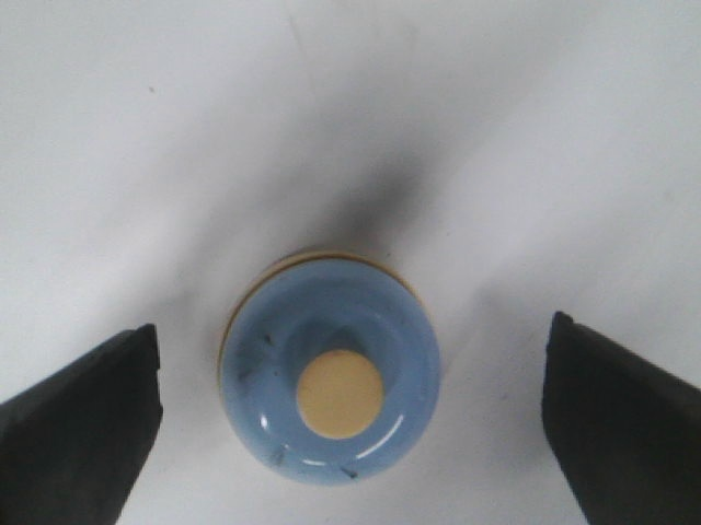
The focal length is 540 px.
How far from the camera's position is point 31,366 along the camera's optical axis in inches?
5.89

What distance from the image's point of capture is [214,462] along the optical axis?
0.508ft

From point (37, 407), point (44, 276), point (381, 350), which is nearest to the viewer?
point (37, 407)

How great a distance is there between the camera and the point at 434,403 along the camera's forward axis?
126 millimetres

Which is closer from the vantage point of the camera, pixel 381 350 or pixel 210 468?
pixel 381 350

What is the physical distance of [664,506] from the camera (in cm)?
7.9

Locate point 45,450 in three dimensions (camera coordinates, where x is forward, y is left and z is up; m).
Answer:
(0.078, 0.044, -0.030)

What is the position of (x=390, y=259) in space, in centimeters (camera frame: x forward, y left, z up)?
(15.9, -1.2, -0.6)

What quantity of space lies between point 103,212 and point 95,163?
0.046ft

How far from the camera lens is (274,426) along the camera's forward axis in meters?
0.125

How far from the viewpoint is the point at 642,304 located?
0.167 m

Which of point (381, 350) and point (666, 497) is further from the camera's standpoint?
point (381, 350)

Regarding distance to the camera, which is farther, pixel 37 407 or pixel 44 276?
pixel 44 276

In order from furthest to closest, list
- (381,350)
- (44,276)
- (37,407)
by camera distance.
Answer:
1. (44,276)
2. (381,350)
3. (37,407)

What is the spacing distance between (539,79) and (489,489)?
4.89 inches

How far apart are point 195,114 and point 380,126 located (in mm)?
53

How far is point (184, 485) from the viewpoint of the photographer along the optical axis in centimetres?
15.4

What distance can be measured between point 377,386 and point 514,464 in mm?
72

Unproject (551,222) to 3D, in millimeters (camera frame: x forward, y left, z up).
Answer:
(164, -61, 5)

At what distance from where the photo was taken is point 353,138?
15.8cm

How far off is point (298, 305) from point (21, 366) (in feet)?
0.271

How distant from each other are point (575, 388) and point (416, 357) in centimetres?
3.6

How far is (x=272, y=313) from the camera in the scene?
130 millimetres
